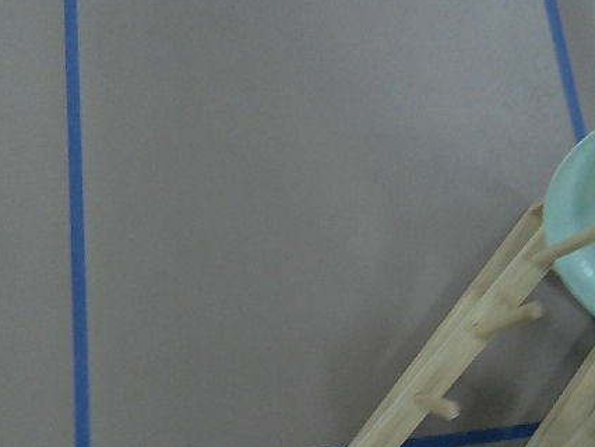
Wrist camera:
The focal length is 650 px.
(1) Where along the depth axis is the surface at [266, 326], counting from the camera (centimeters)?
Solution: 46 centimetres.
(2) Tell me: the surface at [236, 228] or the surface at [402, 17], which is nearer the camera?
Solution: The surface at [236, 228].
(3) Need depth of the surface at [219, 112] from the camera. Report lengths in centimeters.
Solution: 51 centimetres.
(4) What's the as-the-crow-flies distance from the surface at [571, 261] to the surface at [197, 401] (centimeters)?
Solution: 26 centimetres.
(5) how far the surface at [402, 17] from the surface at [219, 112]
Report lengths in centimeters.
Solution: 18 centimetres.
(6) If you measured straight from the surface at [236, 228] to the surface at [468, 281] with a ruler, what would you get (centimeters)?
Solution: 18 centimetres.
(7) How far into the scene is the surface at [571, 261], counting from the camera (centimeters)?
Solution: 40 centimetres.
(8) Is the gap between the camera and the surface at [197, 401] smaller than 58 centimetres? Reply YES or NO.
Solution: YES.
